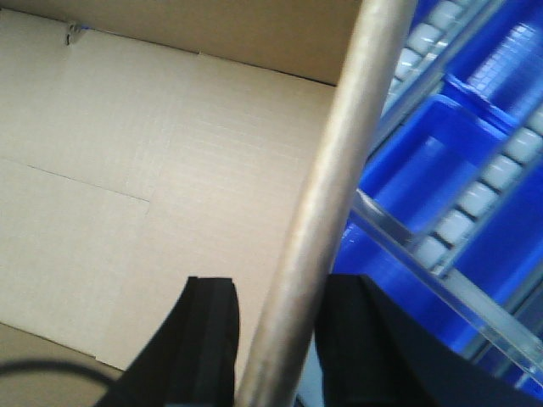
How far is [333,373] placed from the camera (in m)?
0.087

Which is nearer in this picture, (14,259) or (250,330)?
(250,330)

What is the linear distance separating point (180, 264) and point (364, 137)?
248 mm

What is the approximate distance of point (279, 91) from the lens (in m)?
0.330

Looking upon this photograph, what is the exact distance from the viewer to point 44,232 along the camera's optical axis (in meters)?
0.344

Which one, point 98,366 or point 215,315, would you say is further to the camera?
point 98,366

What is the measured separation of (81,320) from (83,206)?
3.56 inches

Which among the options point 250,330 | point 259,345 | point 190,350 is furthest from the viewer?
point 250,330

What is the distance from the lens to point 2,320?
336mm

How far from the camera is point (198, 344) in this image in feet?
0.261

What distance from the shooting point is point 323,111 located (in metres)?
0.321

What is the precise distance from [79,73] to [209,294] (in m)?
0.334

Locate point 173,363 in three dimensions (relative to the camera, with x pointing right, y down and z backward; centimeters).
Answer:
(-1.7, 3.2, -7.5)

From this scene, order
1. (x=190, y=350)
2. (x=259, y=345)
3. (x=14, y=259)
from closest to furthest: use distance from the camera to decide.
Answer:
(x=190, y=350) → (x=259, y=345) → (x=14, y=259)

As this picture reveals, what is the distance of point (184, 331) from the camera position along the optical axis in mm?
83

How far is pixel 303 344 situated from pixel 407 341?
0.103 ft

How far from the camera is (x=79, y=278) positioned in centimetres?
33.4

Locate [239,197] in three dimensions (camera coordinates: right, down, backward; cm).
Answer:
(-2.4, 0.7, -32.7)

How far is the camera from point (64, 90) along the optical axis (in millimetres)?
365

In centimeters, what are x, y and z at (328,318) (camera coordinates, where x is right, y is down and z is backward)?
(1.3, 2.9, -9.4)

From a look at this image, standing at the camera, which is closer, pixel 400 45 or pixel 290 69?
pixel 400 45

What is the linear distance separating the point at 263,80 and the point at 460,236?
0.833 ft

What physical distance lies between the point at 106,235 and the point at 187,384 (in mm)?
290
